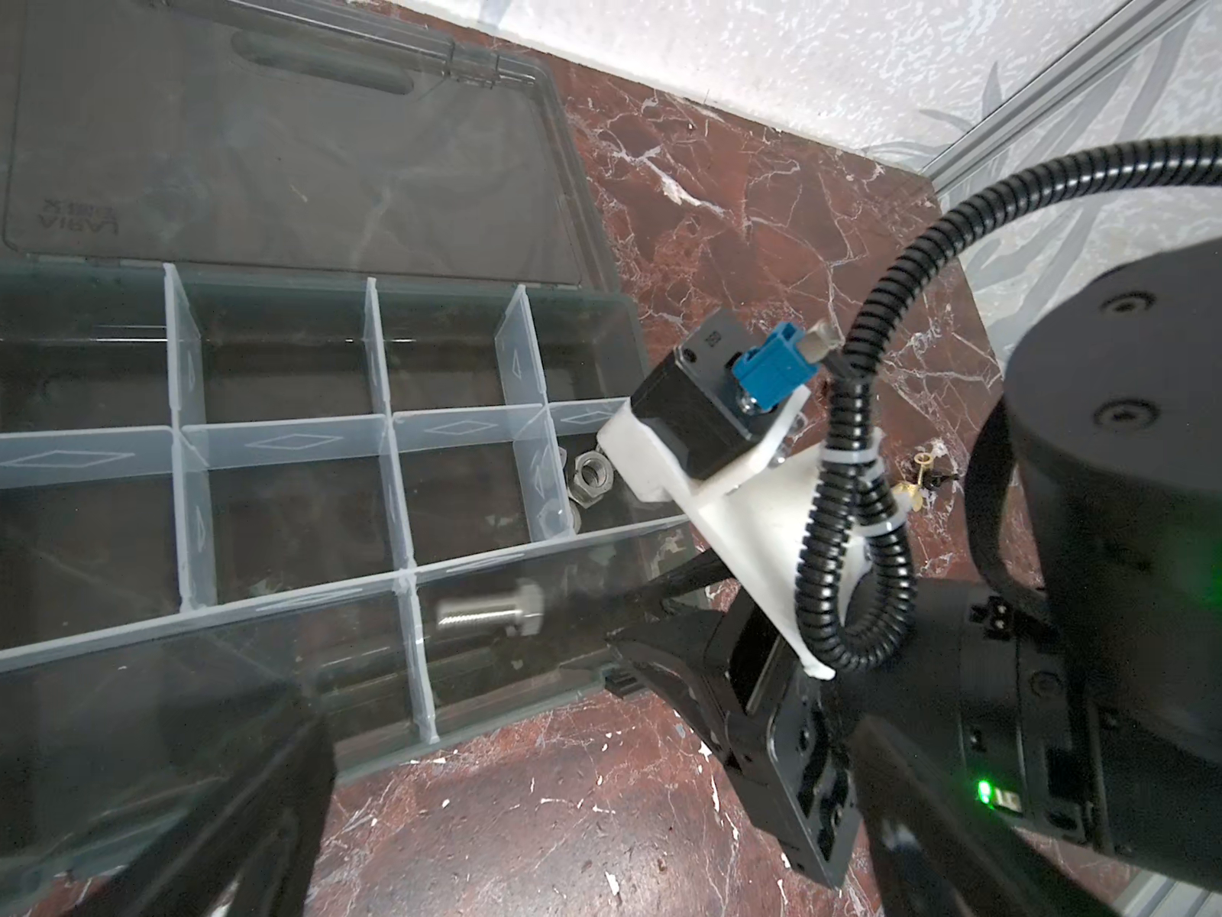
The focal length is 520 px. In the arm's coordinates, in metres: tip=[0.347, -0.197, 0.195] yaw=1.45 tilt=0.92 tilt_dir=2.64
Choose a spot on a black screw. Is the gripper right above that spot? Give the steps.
Black screw: pixel (1127, 415)
Where the gripper would land: (424, 702)
Offset right in the picture ≈ 0.050 m
Offset up in the picture ≈ 0.044 m
Picture right, in the arm's axes = (cos(yaw), sin(yaw)) = (cos(1.45), sin(1.45)) = (0.121, 0.993)
Picture up, in the arm's axes = (-sin(yaw), cos(yaw)) = (-0.993, 0.121)
Move = offset right · picture right + offset up · picture up = 0.050 · (0.121, 0.993) + 0.044 · (-0.993, 0.121) = (-0.038, 0.055) m
Target = tip + move = (0.347, -0.197) + (-0.038, 0.055) = (0.309, -0.142) m
Distance to move = √((-0.038)² + 0.055²) = 0.067 m
Lined up (within 0.02 m)? 0.067 ≥ 0.02, so no
